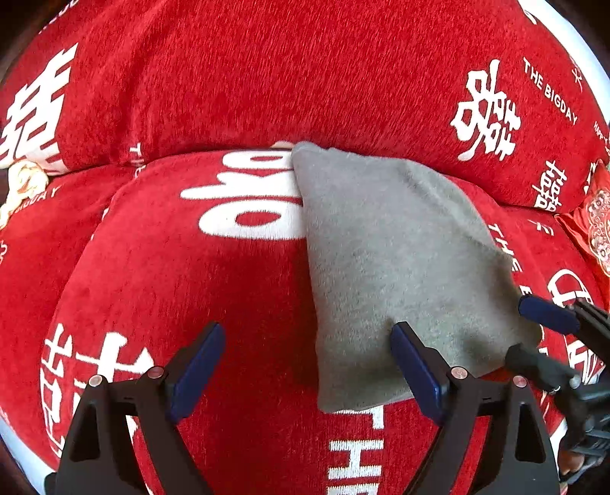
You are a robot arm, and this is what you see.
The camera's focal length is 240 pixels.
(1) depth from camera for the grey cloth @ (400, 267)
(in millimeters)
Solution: 154
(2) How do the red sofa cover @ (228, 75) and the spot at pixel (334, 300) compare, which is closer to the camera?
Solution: spot at pixel (334, 300)
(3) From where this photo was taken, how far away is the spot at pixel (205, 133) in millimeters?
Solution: 282
